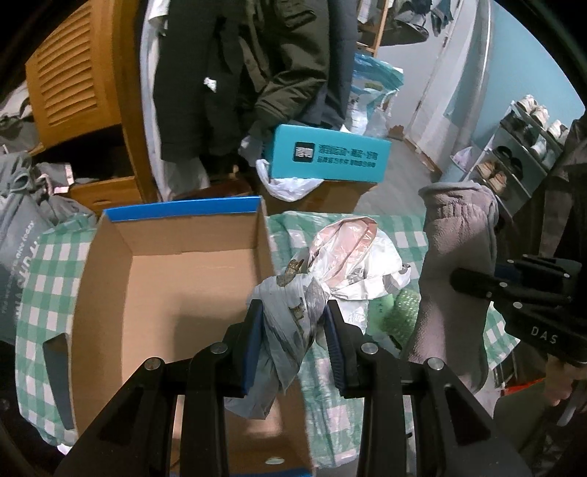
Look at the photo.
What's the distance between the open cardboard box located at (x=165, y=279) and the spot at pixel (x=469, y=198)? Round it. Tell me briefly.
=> About 38 cm apart.
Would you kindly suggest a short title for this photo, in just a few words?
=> Packing at a Checked Table
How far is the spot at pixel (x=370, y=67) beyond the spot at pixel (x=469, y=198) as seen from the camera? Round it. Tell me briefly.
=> Estimated 29 cm.
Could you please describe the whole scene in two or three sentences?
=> Black gripper jaws hold some crumpled, pale material beside an open cardboard box on a checked tablecloth, and a second black gripper on the right holds a grey cloth item. Behind the table, dark jackets hang near a wooden cabinet with slatted doors and a turquoise box. Shoes sit on a rack at the upper right.
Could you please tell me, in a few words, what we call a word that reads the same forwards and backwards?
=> A palindrome
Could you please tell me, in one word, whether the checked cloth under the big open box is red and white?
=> Green
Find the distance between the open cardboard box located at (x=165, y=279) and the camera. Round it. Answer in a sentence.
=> It's 30 cm away.
